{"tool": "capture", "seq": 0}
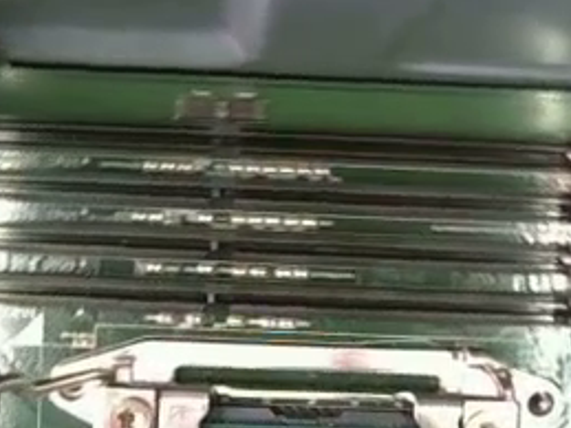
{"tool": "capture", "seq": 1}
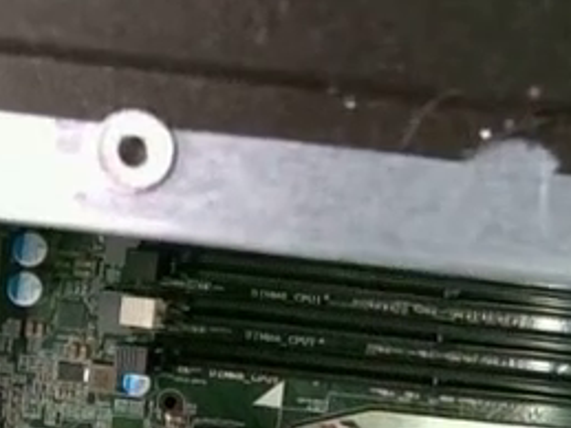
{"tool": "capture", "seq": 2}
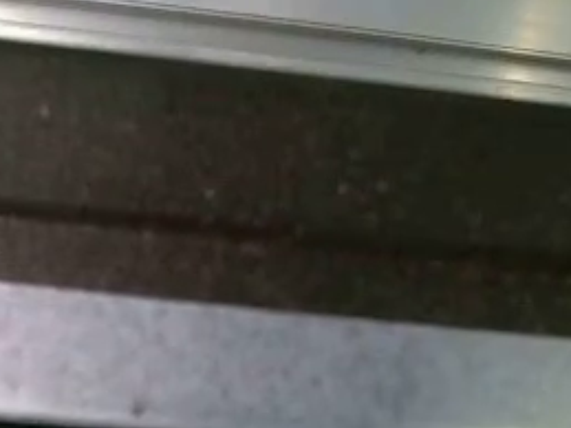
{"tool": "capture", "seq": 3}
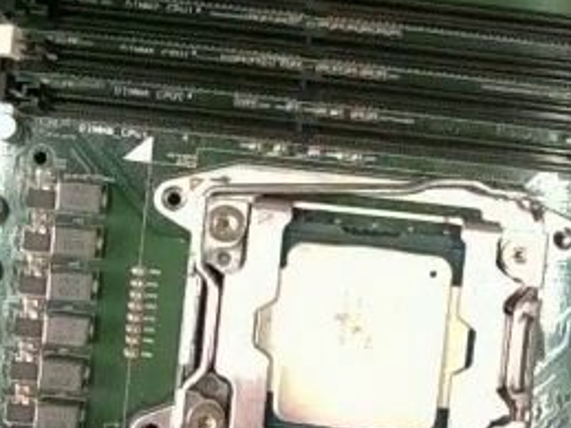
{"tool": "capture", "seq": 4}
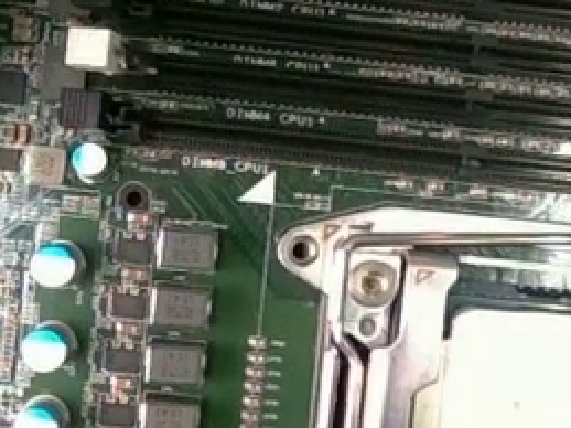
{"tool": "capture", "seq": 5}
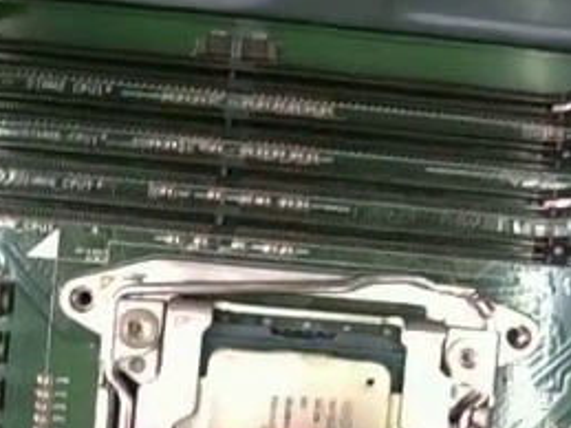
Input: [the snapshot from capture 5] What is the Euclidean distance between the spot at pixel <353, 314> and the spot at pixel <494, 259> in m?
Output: around 0.034 m
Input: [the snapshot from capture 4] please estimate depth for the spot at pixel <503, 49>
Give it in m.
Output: around 0.168 m
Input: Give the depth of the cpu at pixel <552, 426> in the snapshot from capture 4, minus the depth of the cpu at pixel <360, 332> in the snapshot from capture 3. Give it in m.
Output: -0.043 m
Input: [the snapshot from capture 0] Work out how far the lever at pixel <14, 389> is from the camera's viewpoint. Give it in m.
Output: around 0.174 m
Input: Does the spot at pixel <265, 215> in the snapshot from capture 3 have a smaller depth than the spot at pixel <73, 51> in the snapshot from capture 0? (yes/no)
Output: no
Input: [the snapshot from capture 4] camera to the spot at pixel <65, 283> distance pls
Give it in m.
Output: around 0.154 m
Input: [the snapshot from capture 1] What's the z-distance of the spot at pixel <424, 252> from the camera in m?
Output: around 0.055 m
